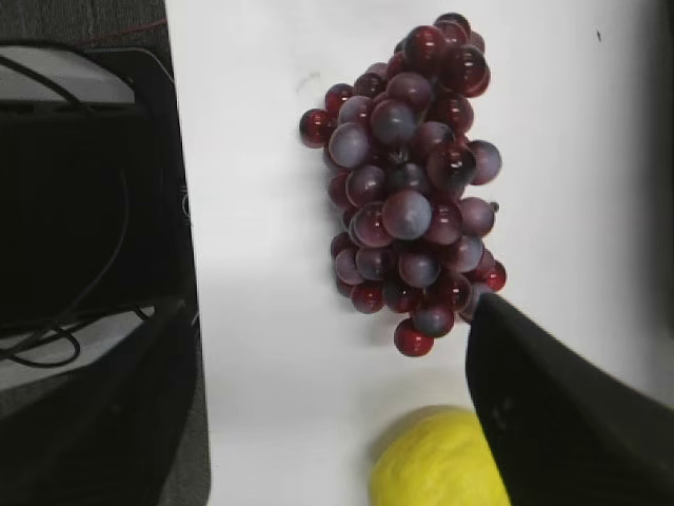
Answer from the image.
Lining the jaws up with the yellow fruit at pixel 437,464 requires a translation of 4.8 cm to the right and 12.2 cm down.
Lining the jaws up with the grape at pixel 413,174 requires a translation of 3.3 cm to the right and 1.0 cm up.
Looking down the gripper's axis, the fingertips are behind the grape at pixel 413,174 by 9.4 cm.
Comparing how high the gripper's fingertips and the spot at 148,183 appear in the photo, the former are lower.
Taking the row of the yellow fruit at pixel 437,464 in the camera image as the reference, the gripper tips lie above it.
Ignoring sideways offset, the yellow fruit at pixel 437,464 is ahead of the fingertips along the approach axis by 7.2 cm.
